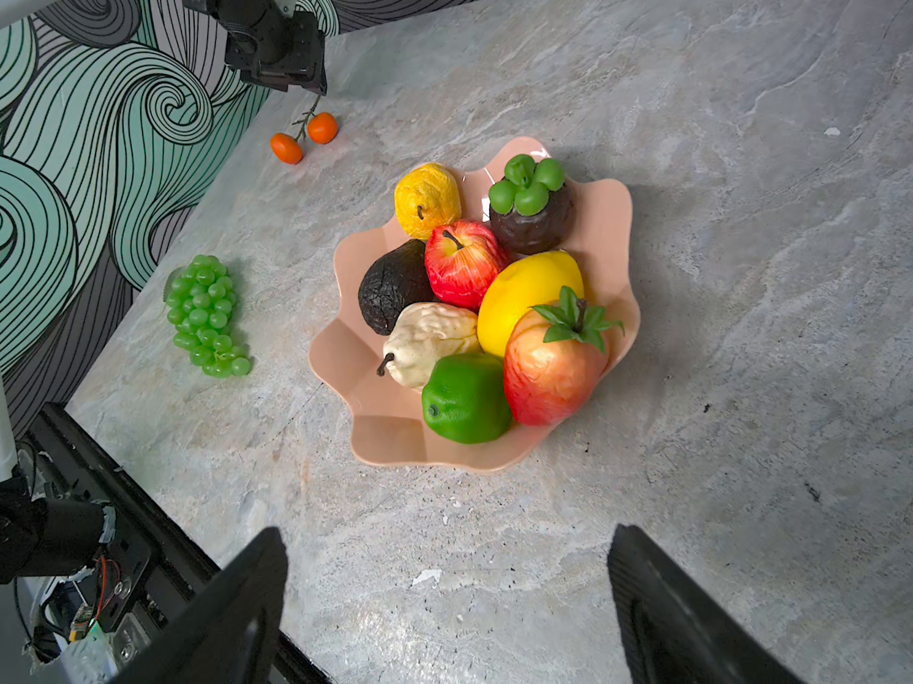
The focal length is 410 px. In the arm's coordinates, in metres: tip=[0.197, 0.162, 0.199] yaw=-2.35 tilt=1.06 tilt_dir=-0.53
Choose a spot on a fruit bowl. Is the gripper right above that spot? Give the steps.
Fruit bowl: pixel (394, 439)
Going straight down, the gripper lands at: (576, 565)
Offset right in the image ~ -0.101 m
Offset up in the image ~ 0.071 m
Image right, in the arm's axes = (cos(yaw), sin(yaw)) = (cos(-2.35), sin(-2.35)) = (-0.703, -0.711)
Image up, in the arm's axes = (-sin(yaw), cos(yaw)) = (0.711, -0.703)
Move = offset right * image right + offset up * image up = -0.101 * (-0.703, -0.711) + 0.071 * (0.711, -0.703) = (0.121, 0.022) m
Goal = tip + move = (0.197, 0.162) + (0.121, 0.022) = (0.318, 0.184) m
Length of the move = sqrt(0.121**2 + 0.022**2) = 0.123 m
Lined up (within 0.02 m)? 0.123 >= 0.02, so no
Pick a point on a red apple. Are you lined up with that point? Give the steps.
Red apple: pixel (463, 253)
Going straight down, the gripper lands at: (576, 565)
Offset right in the image ~ -0.036 m
Offset up in the image ~ 0.180 m
Image right, in the arm's axes = (cos(yaw), sin(yaw)) = (cos(-2.35), sin(-2.35)) = (-0.703, -0.711)
Image up, in the arm's axes = (-sin(yaw), cos(yaw)) = (0.711, -0.703)
Move = offset right * image right + offset up * image up = -0.036 * (-0.703, -0.711) + 0.180 * (0.711, -0.703) = (0.153, -0.101) m
Goal = tip + move = (0.197, 0.162) + (0.153, -0.101) = (0.350, 0.061) m
Length of the move = sqrt(0.153**2 + (-0.101)**2) = 0.183 m
Lined up (within 0.02 m)? 0.183 >= 0.02, so no
